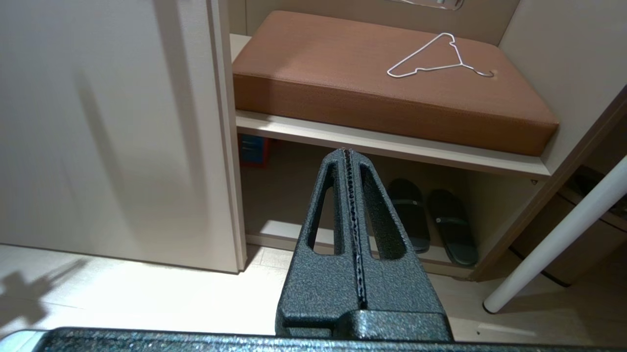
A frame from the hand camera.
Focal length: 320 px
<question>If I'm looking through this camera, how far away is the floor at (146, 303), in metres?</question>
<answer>~0.799m</answer>
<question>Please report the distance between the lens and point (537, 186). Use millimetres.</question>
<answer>~674mm</answer>
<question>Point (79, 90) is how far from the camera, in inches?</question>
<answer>~20.6in</answer>
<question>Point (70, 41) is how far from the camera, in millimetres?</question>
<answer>~469mm</answer>
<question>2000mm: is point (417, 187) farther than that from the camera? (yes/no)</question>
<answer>no</answer>
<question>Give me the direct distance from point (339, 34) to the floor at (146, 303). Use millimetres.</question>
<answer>~854mm</answer>
